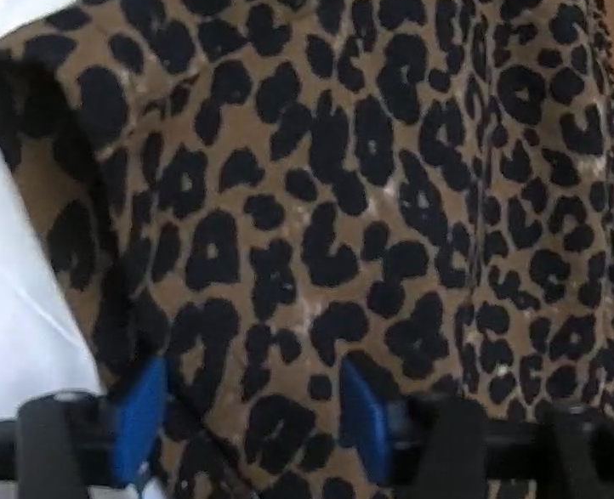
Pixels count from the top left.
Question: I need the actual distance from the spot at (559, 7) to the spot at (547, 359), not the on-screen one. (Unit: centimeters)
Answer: Just about 17.7 centimeters.

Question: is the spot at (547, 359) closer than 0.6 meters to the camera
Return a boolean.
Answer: true

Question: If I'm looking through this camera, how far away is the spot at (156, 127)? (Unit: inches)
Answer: Estimated at 5.9 inches.

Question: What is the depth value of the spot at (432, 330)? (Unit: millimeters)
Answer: 219 millimeters or so.

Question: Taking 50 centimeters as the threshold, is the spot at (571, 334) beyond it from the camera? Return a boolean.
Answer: false

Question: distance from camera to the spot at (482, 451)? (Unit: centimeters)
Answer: Close to 8.5 centimeters.

